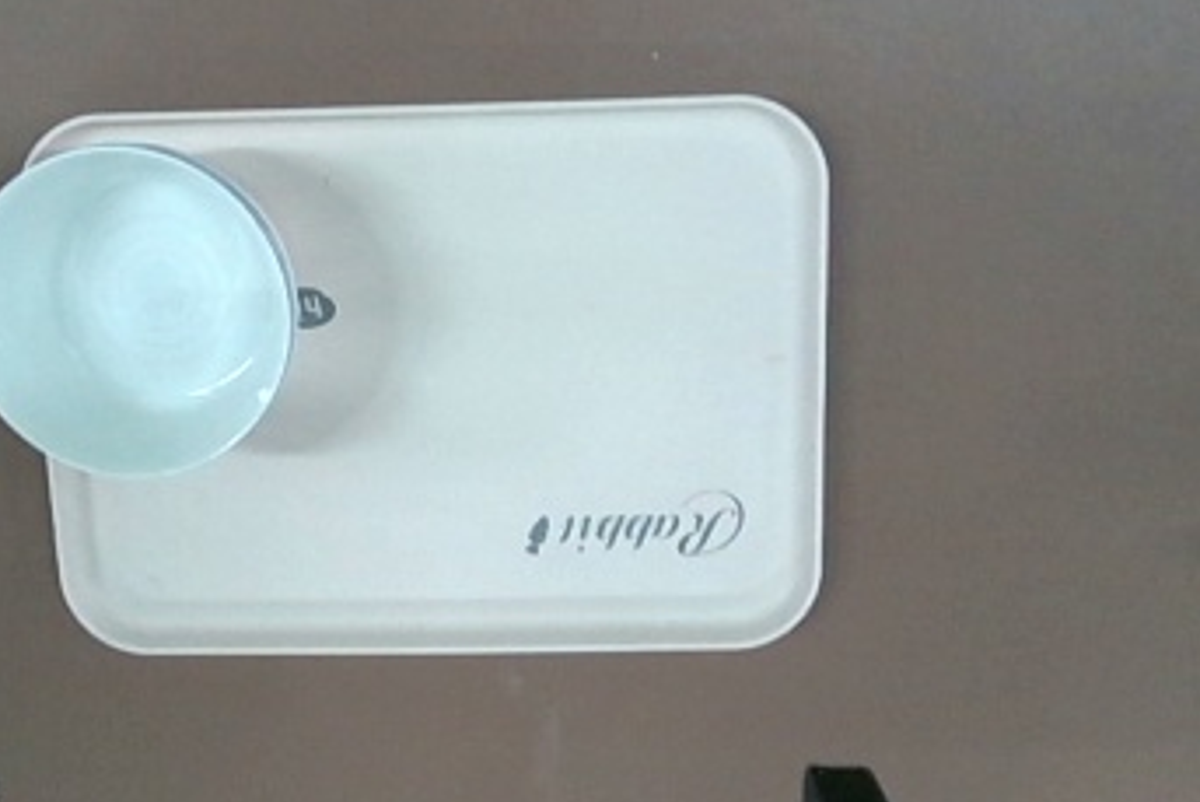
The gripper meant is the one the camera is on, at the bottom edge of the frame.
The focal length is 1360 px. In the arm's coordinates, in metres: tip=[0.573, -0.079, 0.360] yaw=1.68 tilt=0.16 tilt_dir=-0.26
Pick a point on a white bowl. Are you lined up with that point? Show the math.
White bowl: at (120, 285)
Going straight down, the gripper lands at: (520, 223)
Gap right in the image ≈ -0.153 m
Gap up in the image ≈ -0.019 m
Image right, in the arm's axes = (cos(yaw), sin(yaw)) = (cos(1.68), sin(1.68)) = (-0.109, 0.994)
Image up, in the arm's axes = (-sin(yaw), cos(yaw)) = (-0.994, -0.109)
Move = gap right × image right + gap up × image up = -0.153 × (-0.109, 0.994) + (-0.019) × (-0.994, -0.109) = (0.036, -0.150) m
Goal = tip + move = (0.573, -0.079) + (0.036, -0.150) = (0.609, -0.229) m
Distance to move = √(0.036² + (-0.150)²) = 0.154 m
Lined up (within 0.02 m)? 0.154 ≥ 0.02, so no
